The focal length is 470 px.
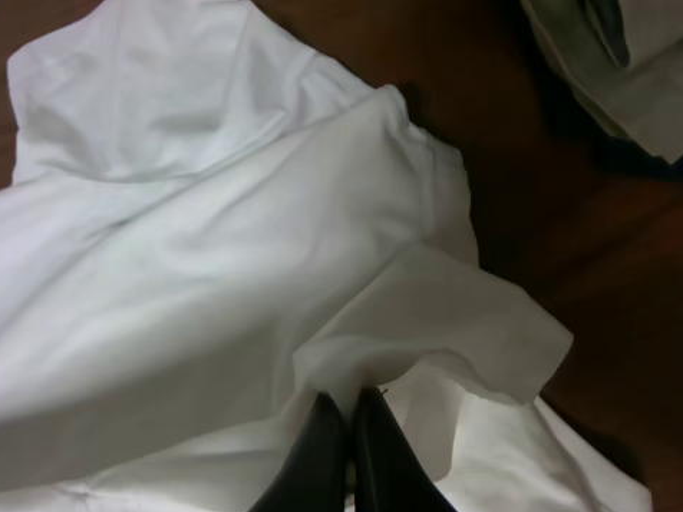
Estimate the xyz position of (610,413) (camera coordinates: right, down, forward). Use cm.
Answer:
(10.8, 6.4, 18.5)

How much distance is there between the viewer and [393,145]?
215 mm

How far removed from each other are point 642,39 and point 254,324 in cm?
19.3

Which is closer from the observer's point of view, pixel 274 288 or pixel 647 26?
pixel 647 26

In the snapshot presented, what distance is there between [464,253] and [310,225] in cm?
7.4

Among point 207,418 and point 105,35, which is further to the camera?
point 105,35

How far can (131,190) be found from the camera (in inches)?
10.75

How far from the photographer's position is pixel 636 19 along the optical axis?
0.449 ft

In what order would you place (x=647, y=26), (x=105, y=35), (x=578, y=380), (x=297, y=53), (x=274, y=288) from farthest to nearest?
(x=105, y=35), (x=297, y=53), (x=274, y=288), (x=578, y=380), (x=647, y=26)

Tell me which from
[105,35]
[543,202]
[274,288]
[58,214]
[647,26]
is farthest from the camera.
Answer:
[105,35]

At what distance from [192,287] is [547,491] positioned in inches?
7.39

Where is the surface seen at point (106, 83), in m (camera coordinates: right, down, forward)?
(-0.156, -0.114, 0.308)

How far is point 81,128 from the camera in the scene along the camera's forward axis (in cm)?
30.1

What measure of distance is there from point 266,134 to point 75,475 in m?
0.206

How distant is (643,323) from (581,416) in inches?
1.82

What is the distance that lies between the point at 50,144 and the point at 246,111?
0.133m

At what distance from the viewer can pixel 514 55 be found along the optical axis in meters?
0.234

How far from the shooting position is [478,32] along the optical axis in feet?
0.796

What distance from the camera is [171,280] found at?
24.9 cm

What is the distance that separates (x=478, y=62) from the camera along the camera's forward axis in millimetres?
238

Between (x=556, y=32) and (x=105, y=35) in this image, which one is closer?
(x=556, y=32)

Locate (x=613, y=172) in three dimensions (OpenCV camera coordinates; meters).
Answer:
(0.123, -0.037, 0.207)

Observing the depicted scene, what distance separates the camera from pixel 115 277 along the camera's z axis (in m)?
0.257
